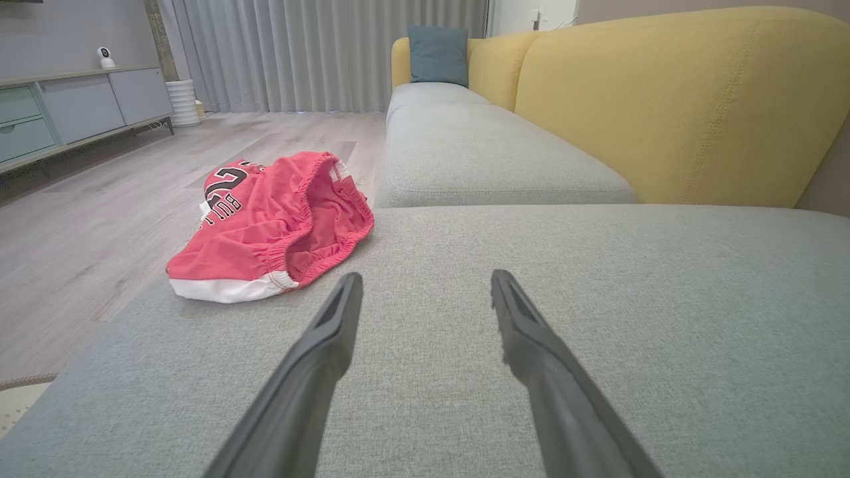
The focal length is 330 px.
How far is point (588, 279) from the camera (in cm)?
30.9
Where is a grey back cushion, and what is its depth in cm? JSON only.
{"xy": [438, 44], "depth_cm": 250.0}
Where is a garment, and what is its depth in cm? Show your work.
Location: (287, 221)
Edges: (192, 238), (370, 213)
Apparent span = √((370 - 192)² + (238 - 213)²) = 180 px
True span ≈ 18.9 cm
Depth = focal length · true span / apparent span = 330 · 18.9 / 180 = 34.6 cm
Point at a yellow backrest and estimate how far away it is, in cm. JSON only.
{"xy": [698, 97], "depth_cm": 58.6}
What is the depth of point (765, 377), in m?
0.22
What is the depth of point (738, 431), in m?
0.19
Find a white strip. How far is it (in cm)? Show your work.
Location: (226, 291)
Edges: (176, 292), (298, 283)
Apparent span = √((298 - 176)² + (292 - 283)²) = 122 px
True span ≈ 10.8 cm
Depth = focal length · true span / apparent span = 330 · 10.8 / 122 = 29.2 cm
